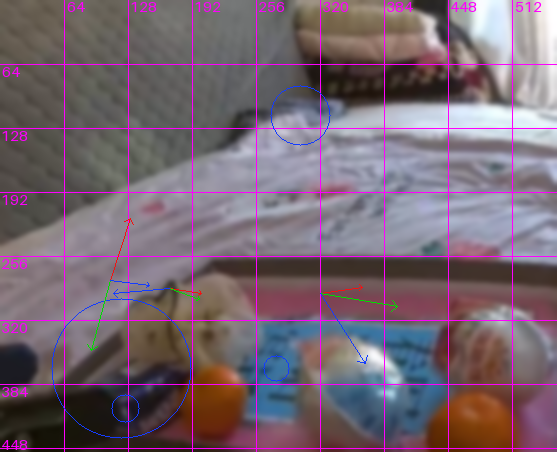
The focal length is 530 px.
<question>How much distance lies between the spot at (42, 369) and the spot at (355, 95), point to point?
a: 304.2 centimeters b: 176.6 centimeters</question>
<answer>b</answer>
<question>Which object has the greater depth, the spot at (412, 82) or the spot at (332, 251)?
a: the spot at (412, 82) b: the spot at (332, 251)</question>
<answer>a</answer>
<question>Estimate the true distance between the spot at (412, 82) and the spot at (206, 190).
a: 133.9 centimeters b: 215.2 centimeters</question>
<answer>a</answer>
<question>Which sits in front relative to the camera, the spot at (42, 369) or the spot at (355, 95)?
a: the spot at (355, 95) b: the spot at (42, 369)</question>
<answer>b</answer>
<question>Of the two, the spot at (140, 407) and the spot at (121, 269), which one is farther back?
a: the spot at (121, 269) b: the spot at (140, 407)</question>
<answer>a</answer>
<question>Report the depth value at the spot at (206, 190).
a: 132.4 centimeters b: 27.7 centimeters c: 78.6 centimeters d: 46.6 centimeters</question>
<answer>c</answer>
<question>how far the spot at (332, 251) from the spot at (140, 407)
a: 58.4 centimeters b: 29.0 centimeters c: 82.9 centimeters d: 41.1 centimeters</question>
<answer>b</answer>
